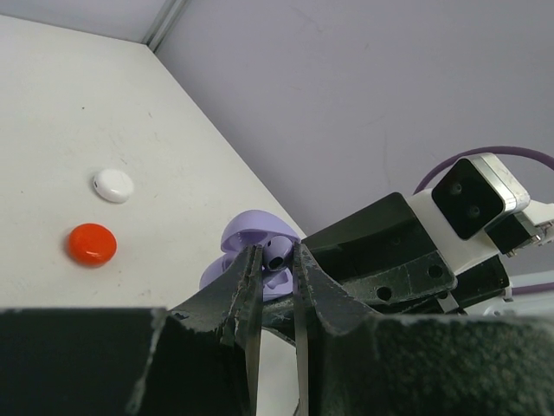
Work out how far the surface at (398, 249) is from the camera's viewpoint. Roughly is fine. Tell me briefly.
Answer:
Measured from the camera, the surface at (398, 249) is 21 cm away.
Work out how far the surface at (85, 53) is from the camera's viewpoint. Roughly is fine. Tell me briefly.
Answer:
Measured from the camera, the surface at (85, 53) is 58 cm away.
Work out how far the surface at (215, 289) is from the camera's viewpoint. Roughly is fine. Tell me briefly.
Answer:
Measured from the camera, the surface at (215, 289) is 9 cm away.
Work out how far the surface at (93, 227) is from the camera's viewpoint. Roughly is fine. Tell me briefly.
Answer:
Measured from the camera, the surface at (93, 227) is 37 cm away.
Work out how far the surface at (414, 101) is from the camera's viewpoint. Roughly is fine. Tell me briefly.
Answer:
Measured from the camera, the surface at (414, 101) is 63 cm away.
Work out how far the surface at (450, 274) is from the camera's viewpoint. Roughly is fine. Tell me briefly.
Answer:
Measured from the camera, the surface at (450, 274) is 19 cm away.
